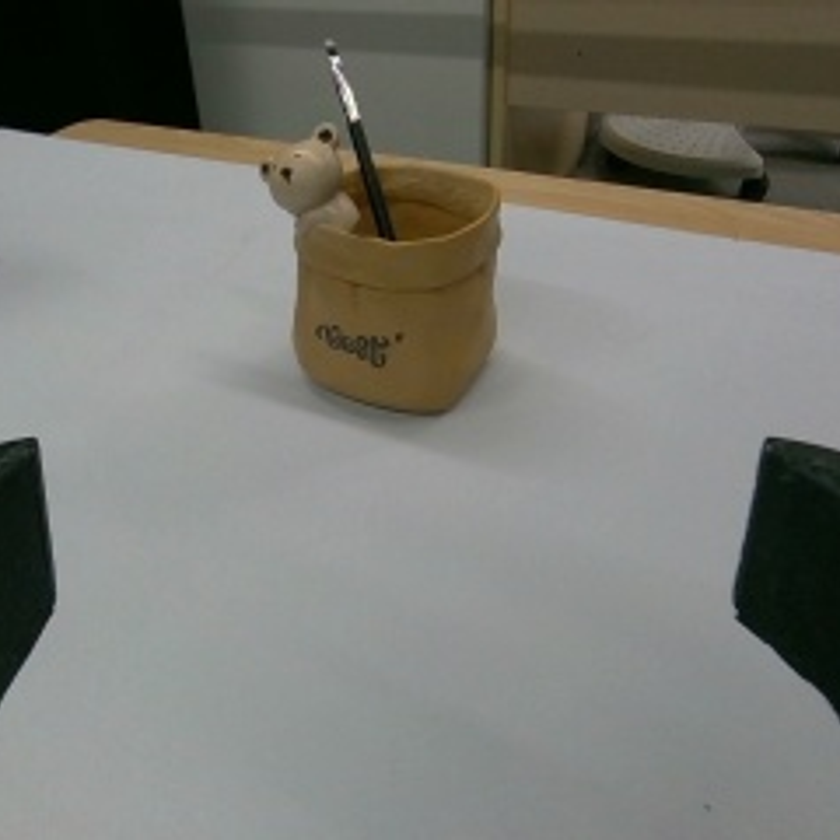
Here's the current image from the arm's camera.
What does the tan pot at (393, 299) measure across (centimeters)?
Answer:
7.3cm.
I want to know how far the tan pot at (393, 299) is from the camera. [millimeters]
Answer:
273mm.
